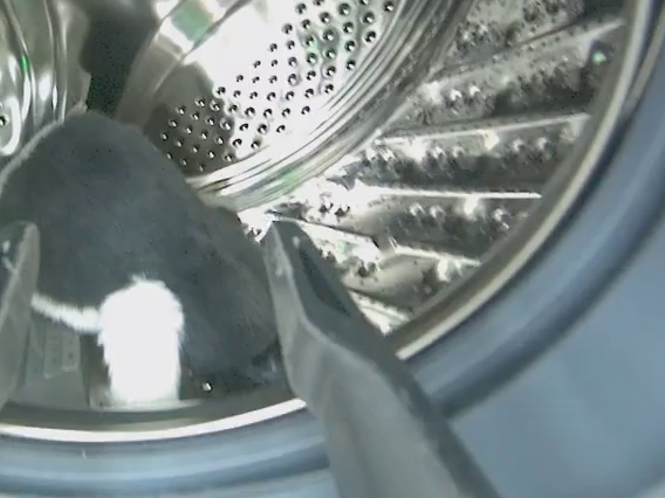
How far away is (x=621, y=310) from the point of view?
0.191m

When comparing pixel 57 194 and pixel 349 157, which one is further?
pixel 349 157

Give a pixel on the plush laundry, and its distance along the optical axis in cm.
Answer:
[123, 212], 32.8 cm

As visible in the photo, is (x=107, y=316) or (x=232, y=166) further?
(x=232, y=166)

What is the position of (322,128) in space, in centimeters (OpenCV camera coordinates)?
(-0.9, -9.6, 46.7)

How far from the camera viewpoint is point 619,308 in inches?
7.51

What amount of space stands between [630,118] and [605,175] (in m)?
0.019

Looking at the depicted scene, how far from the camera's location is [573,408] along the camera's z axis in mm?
193

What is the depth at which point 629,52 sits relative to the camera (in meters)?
0.192

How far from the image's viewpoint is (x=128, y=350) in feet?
1.066

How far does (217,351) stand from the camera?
1.121 feet

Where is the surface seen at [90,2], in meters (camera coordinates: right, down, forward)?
(-0.173, -0.181, 0.381)

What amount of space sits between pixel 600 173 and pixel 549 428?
81mm

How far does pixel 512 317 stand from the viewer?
22.5 cm

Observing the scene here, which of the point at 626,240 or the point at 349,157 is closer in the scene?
the point at 626,240

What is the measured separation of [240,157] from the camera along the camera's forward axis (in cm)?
47.7

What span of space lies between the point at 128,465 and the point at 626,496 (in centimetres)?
17.6

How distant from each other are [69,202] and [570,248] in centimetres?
25.2
